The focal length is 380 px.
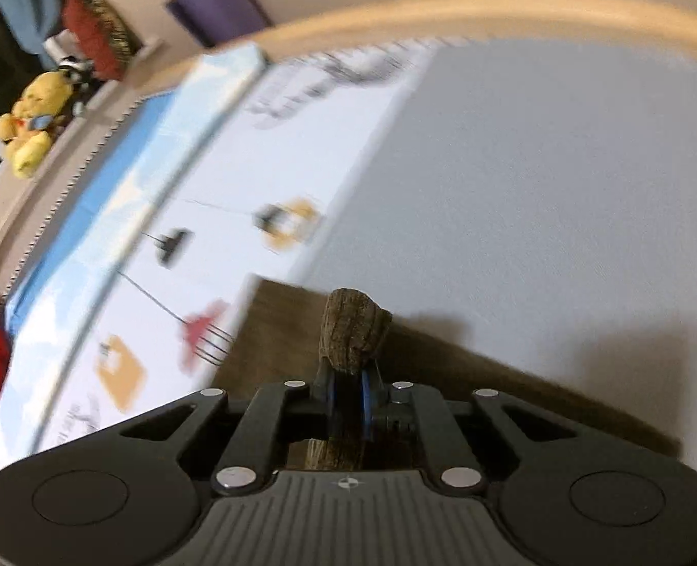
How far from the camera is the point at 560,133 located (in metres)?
0.26

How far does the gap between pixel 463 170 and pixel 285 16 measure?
3.447 feet

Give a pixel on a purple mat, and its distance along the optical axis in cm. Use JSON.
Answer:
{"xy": [221, 6], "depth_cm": 87.2}

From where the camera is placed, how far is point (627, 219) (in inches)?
8.14

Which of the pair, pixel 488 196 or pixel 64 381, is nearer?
pixel 488 196

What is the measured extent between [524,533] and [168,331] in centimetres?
38.6

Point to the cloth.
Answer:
[456, 373]

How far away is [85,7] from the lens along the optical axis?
743 mm

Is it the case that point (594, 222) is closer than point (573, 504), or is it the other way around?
point (573, 504)

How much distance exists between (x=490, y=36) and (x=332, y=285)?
14.20 inches

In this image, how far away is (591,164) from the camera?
0.783 ft

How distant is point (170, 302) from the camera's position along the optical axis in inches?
15.17

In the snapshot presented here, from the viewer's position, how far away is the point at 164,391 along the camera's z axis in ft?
1.07

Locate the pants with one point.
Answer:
(354, 333)

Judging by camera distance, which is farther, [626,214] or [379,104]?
[379,104]

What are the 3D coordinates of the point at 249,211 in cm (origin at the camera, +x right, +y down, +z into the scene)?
(-10.6, -7.7, 39.5)

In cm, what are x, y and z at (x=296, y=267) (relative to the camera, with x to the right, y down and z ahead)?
(-4.4, -1.3, 32.1)

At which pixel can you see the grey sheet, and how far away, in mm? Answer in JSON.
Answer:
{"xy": [558, 190], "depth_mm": 242}

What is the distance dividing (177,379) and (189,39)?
3.876ft

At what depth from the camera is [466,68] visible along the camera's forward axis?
35.6 centimetres

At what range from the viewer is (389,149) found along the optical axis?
343mm
